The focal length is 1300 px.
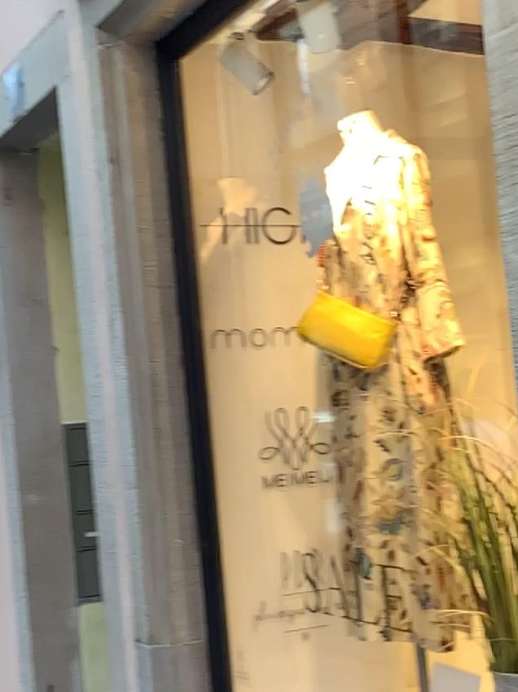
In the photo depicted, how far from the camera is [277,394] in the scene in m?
3.78

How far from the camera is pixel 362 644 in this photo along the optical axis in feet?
12.3

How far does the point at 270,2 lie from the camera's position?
3.25m

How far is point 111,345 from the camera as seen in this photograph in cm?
361

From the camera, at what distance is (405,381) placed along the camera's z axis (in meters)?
3.30

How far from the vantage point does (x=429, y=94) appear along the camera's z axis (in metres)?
4.41

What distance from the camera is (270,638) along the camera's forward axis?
374 cm

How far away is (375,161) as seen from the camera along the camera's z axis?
3.40m

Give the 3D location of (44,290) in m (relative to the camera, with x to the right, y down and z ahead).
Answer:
(-0.79, -0.21, 4.90)

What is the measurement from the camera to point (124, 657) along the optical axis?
363 centimetres

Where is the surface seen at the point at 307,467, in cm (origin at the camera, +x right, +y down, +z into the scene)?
(14, 36, 382)

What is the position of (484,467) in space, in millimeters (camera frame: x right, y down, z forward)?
(534, 287, 3056)
